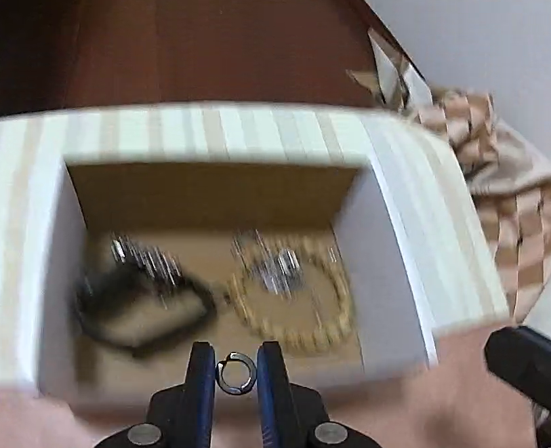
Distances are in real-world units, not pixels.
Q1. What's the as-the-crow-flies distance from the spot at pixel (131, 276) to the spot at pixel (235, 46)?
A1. approximately 109.5 centimeters

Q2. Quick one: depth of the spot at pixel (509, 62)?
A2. approximately 80.1 centimeters

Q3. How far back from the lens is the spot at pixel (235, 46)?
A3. approximately 115.8 centimeters

